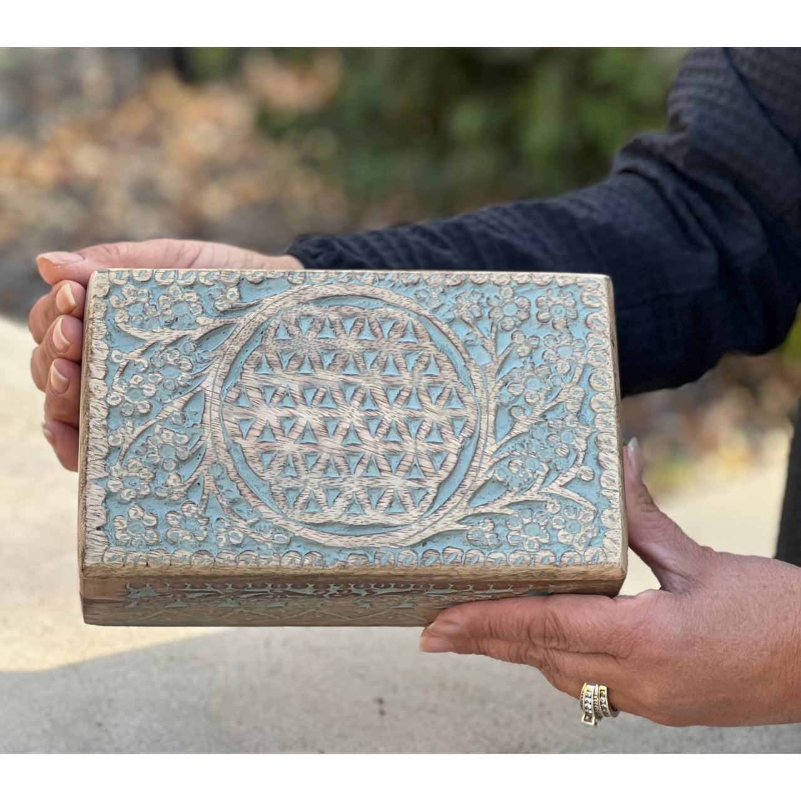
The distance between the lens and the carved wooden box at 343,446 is 0.700 m.
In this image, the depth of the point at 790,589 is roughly 0.725 m.
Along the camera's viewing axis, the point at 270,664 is 0.882 m out.
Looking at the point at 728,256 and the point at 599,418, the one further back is the point at 728,256.
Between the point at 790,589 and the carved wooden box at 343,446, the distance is 0.223 m.
